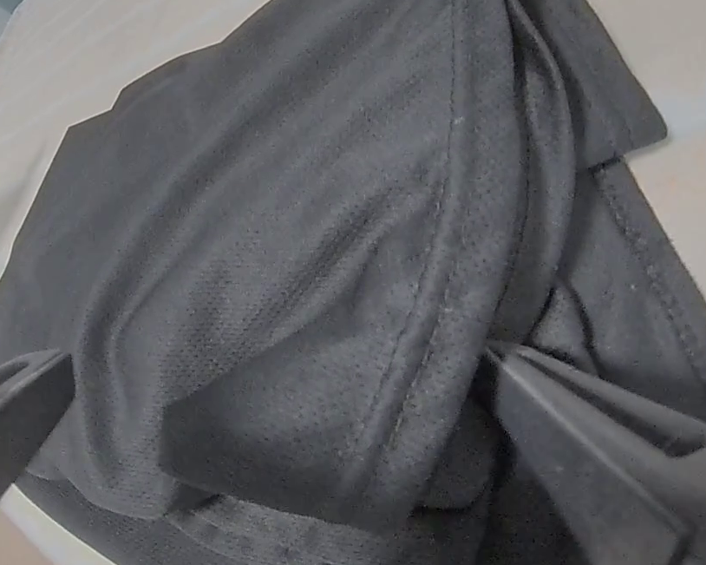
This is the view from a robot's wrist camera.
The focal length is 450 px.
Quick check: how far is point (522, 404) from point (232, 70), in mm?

152 mm

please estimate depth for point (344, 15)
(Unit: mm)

136 mm

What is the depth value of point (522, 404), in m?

0.089 m

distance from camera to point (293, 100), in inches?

5.6 in

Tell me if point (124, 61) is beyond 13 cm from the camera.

yep

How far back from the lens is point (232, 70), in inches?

6.4 in

